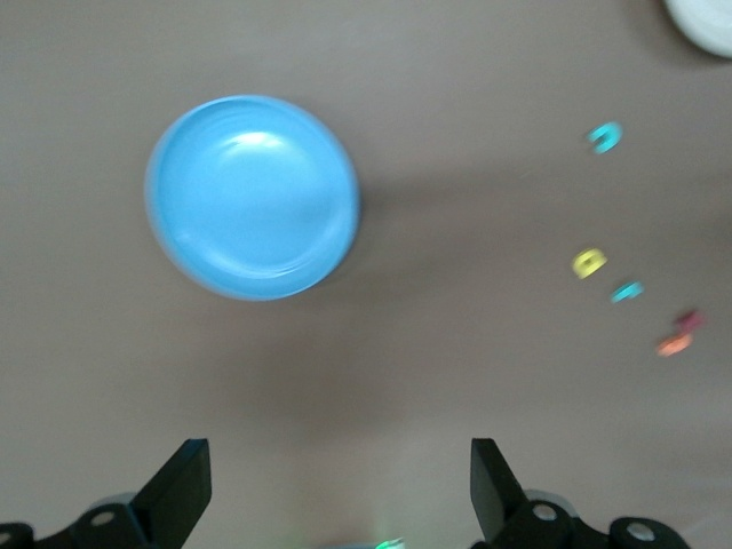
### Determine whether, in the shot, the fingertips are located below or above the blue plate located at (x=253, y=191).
below

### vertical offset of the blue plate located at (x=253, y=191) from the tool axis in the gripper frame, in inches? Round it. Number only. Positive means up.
5

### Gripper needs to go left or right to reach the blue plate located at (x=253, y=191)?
left

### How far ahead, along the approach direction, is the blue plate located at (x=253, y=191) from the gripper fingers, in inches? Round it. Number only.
11

